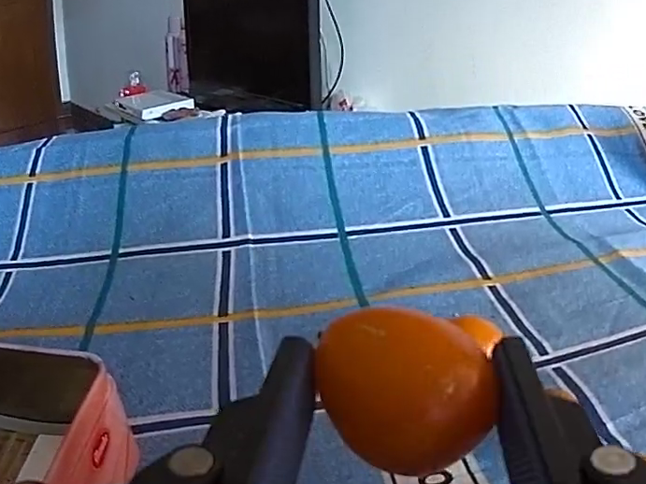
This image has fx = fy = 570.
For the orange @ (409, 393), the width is 3.3 cm.
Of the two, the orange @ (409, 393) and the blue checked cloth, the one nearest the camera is the orange.
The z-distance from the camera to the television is 176.1 cm.
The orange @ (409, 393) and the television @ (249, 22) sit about 184.8 cm from each other.
